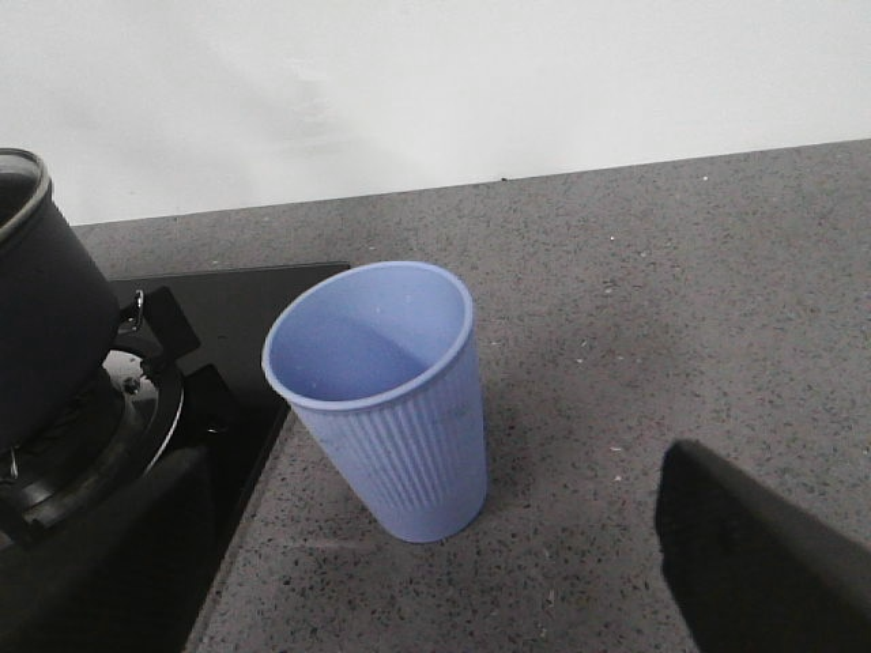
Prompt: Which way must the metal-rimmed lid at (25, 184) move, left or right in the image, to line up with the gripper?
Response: right

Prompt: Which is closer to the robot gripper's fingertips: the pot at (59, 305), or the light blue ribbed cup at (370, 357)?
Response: the light blue ribbed cup

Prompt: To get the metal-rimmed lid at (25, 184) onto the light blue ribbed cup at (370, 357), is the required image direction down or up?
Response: down

